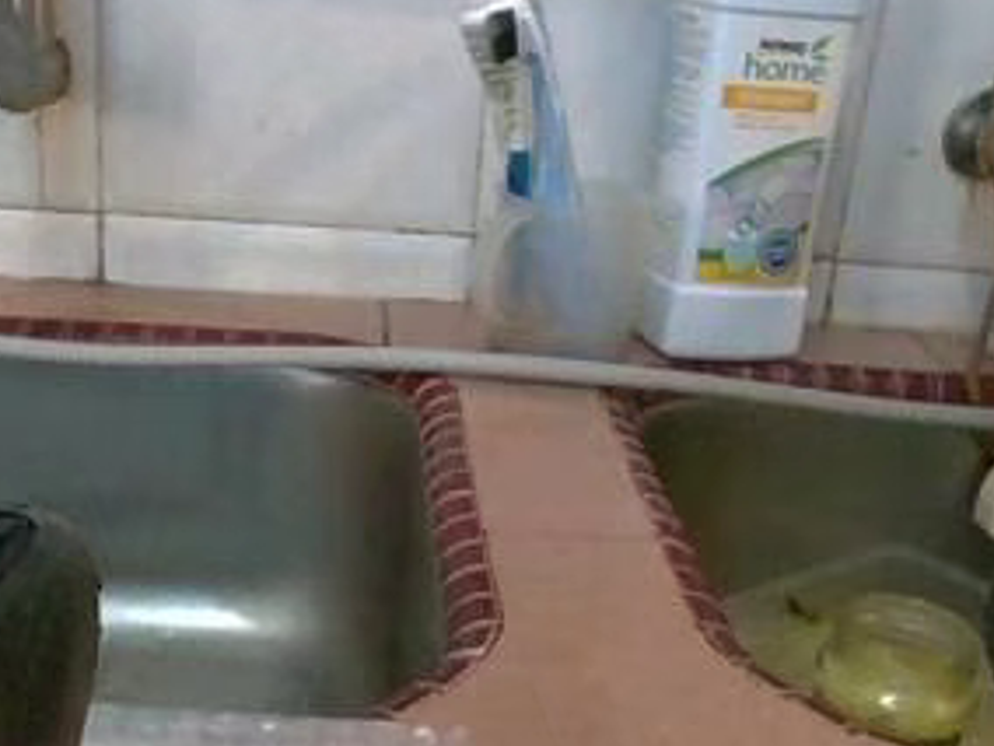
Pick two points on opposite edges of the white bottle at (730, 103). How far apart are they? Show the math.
Real size ≈ 7.9 cm
Endpoints: (665, 93), (834, 121)
Size in pixels = √((834 - 665)² + (121 - 93)²) = 171 px
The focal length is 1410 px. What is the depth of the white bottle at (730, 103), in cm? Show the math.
Distance = focal length × real size / size in pixels = 1410 × 7.9 / 171 = 65.1 cm
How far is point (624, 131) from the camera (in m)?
0.71
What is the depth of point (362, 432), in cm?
64.0
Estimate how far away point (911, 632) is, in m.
0.50
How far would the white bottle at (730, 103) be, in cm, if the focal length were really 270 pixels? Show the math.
Distance = focal length × real size / size in pixels = 270 × 7.9 / 171 = 12.5 cm
